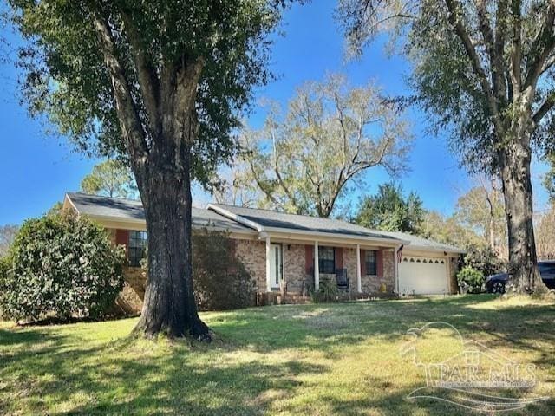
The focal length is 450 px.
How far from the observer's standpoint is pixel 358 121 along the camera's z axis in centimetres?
2978

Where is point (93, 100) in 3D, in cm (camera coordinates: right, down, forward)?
(-415, -241, 1023)

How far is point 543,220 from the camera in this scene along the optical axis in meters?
32.0

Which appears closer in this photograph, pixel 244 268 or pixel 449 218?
pixel 244 268

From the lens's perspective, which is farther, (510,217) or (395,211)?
(395,211)

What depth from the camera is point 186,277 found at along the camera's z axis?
6953mm

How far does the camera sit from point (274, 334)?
25.1 feet

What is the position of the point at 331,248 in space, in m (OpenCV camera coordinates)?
(2.37, 1.76, 19.88)

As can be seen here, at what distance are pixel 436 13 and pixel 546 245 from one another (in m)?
25.6

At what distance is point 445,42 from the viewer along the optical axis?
12266 mm

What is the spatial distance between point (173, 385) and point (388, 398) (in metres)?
2.28

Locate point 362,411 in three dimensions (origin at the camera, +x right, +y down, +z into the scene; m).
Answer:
(0.78, 1.86, 4.16)

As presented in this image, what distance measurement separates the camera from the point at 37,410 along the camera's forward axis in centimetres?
443

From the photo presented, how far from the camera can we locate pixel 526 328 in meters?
7.27

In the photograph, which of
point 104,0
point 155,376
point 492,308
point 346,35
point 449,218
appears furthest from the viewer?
point 449,218

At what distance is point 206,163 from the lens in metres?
11.9

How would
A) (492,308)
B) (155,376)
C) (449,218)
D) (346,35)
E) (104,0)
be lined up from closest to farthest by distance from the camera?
(155,376)
(104,0)
(492,308)
(346,35)
(449,218)

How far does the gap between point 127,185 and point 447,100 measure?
20.8m

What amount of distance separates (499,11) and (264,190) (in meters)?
22.6

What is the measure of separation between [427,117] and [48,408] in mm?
12657

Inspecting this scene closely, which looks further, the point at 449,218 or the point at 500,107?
the point at 449,218

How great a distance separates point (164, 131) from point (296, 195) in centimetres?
2479

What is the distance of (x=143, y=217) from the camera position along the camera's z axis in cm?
1461
